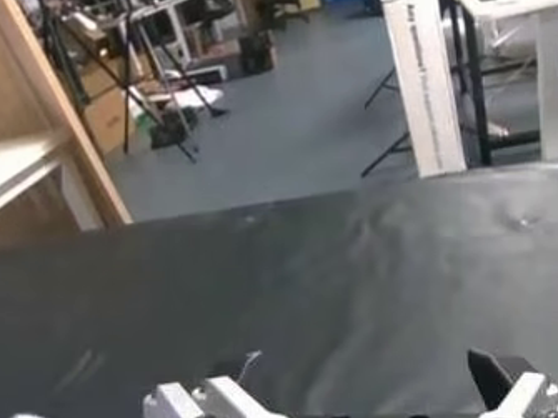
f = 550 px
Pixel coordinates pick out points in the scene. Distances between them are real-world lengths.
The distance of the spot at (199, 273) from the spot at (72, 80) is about 2.78 m.
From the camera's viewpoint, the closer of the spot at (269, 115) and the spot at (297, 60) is the spot at (269, 115).
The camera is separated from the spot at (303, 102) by 3.99 m.
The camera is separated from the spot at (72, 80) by 3.03 m.
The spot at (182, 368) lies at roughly 0.42 m from the camera.
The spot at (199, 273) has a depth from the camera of 0.54 m.
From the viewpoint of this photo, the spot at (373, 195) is 0.57 m away.
